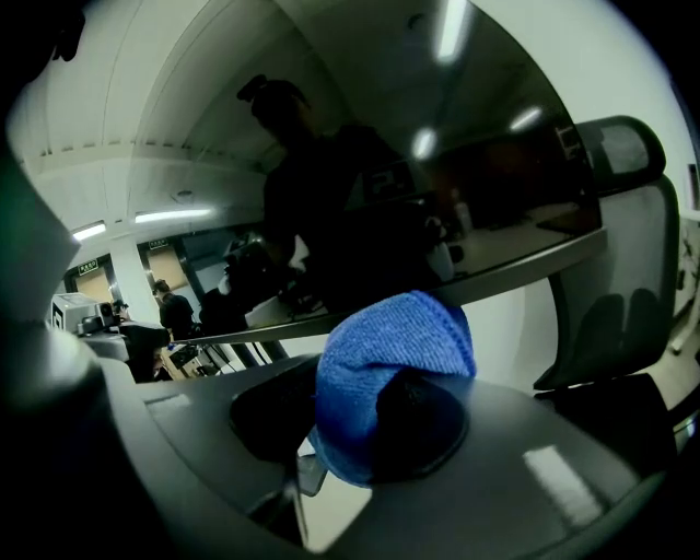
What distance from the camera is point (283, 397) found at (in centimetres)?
6.6

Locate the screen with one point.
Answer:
(383, 176)

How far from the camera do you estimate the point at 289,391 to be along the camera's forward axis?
0.229 feet

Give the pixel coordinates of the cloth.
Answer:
(383, 361)
